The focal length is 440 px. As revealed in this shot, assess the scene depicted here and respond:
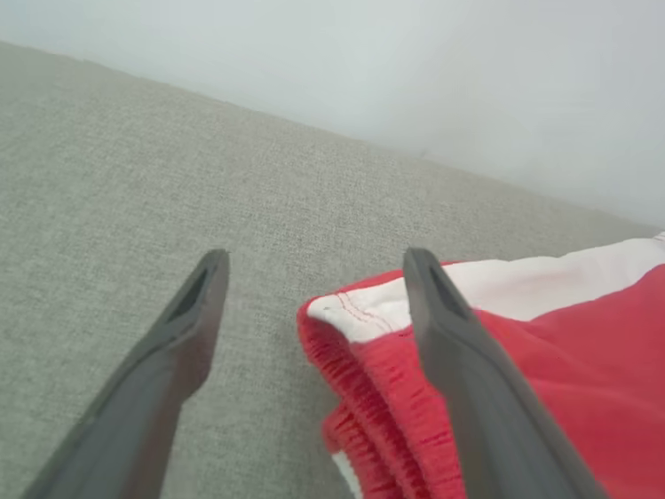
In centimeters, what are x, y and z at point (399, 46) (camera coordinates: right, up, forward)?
(6.7, 20.4, 43.0)

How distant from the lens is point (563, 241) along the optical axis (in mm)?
307

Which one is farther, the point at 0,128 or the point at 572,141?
the point at 572,141

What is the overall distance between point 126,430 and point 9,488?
0.092 meters

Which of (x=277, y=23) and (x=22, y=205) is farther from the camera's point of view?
(x=277, y=23)

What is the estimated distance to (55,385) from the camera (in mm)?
136

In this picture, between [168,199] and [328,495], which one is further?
[168,199]

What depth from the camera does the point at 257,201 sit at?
0.232 meters

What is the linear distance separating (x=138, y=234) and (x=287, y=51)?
0.316 metres

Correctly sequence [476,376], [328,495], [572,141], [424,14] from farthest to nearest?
[572,141], [424,14], [328,495], [476,376]

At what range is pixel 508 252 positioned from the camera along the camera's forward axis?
270 mm

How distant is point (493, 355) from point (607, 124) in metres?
0.509

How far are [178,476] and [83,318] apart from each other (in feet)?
0.225

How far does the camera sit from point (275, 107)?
1.554 feet

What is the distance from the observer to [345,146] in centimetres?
32.6

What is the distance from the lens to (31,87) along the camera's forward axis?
25.7 centimetres

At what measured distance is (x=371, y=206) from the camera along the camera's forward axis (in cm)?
26.2

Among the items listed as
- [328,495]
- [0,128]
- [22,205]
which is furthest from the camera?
[0,128]

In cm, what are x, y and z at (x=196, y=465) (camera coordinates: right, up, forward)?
(-4.3, -6.9, 13.3)

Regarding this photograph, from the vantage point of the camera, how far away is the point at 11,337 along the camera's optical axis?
5.61 inches

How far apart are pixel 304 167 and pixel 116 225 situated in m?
0.124

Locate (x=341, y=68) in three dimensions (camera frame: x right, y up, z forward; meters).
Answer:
(0.010, 0.188, 0.445)

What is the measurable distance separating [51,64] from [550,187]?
0.527 metres
